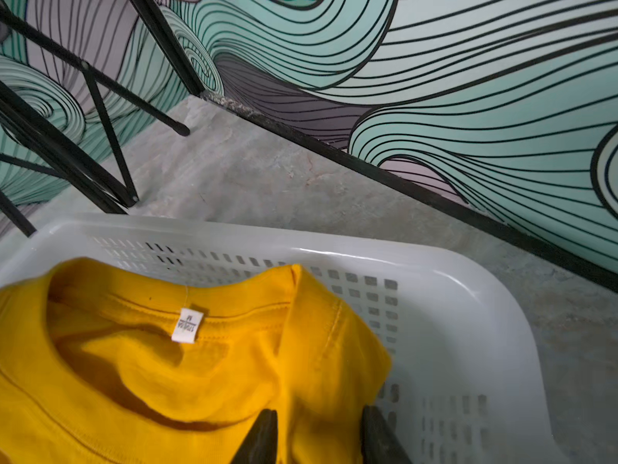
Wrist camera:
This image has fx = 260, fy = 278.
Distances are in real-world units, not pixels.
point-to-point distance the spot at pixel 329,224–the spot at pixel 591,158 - 23.0cm
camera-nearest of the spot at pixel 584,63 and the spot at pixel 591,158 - the spot at pixel 584,63
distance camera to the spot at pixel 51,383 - 14.7cm
